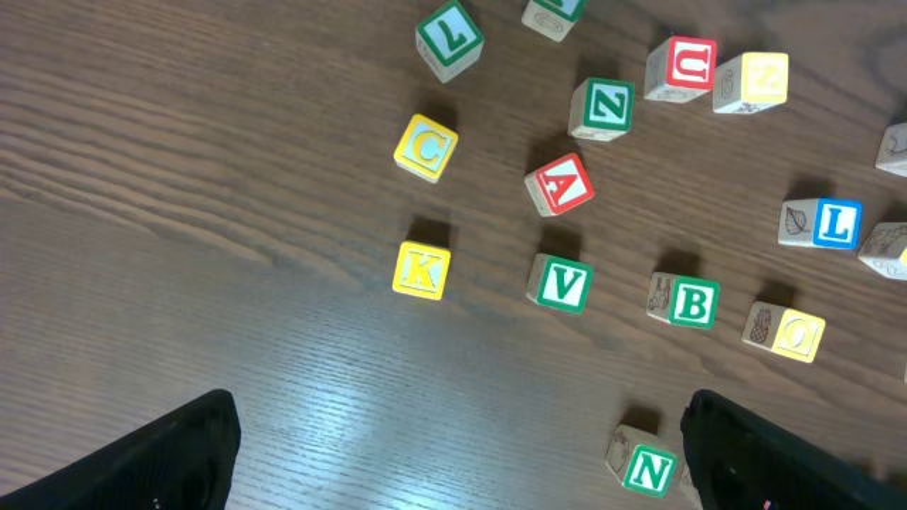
Prompt: If the gripper ignored the item closer to the image's top edge, which of the red-lettered cube at (559,184) or the yellow block at (423,261) would it pick? Answer in JSON.
Response: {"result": "the yellow block"}

Prompt: Would pushing the small wooden cube at (641,458) to the left, as seen from the camera, move it toward the yellow cube at (427,146)? Answer in JSON.
Response: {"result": "yes"}

Prompt: If you cropped rows off the bottom of the photo one at a time, which of the red-lettered cube at (559,184) or the yellow block at (423,261) would disappear first? Answer in JSON.
Response: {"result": "the yellow block"}

Prompt: In the image, which direction should the yellow block at (423,261) be nudged to increase its distance from the small wooden cube at (641,458), right or left? Answer in JSON.
Response: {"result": "left"}

